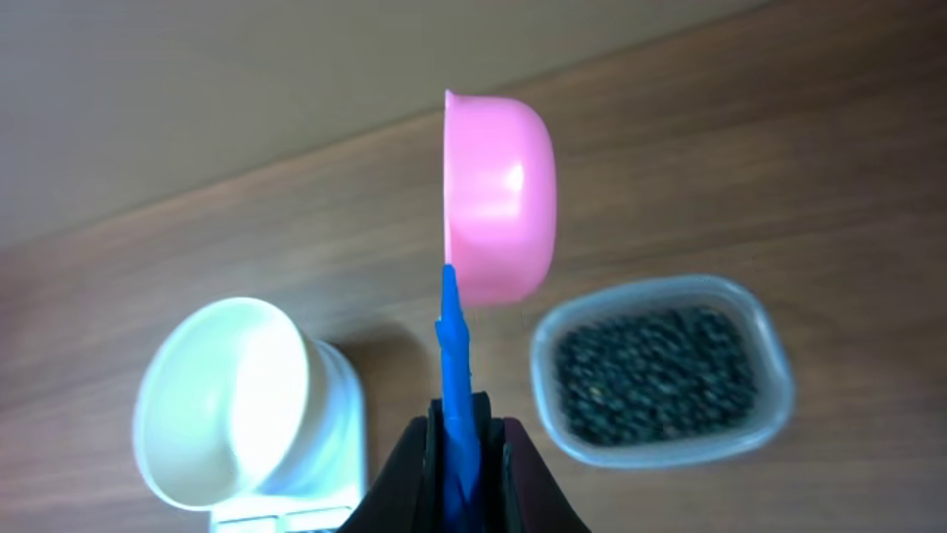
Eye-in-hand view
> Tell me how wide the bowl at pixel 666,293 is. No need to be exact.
Close to 161 mm.
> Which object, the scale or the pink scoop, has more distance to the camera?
Looks like the scale.
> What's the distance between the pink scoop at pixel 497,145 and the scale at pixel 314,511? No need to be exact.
~392 mm
